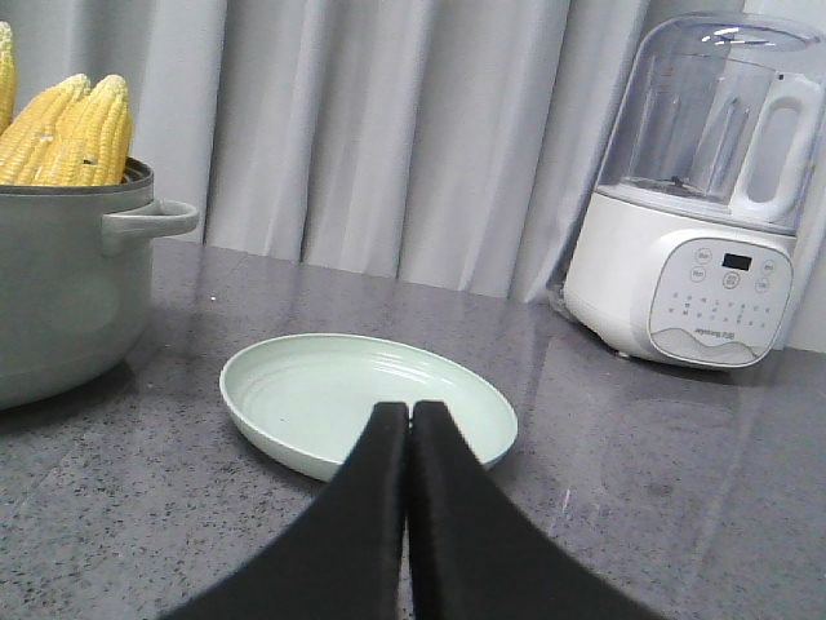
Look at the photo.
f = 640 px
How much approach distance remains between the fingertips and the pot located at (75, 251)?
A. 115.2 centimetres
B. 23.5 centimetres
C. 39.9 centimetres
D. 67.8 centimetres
B
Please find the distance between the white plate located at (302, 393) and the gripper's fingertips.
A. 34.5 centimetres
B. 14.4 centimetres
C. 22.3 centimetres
A
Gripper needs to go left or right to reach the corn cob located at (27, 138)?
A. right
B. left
B
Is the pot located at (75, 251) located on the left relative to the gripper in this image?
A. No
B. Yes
B
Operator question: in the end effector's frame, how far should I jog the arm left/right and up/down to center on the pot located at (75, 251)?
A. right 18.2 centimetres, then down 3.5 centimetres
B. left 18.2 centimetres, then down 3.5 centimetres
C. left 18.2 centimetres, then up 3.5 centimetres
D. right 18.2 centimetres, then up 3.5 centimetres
B
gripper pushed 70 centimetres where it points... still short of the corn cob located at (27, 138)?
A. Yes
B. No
B
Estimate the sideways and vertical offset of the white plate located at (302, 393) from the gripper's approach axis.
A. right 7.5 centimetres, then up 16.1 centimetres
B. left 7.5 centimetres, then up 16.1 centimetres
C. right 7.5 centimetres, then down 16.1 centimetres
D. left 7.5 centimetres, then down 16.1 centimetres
D
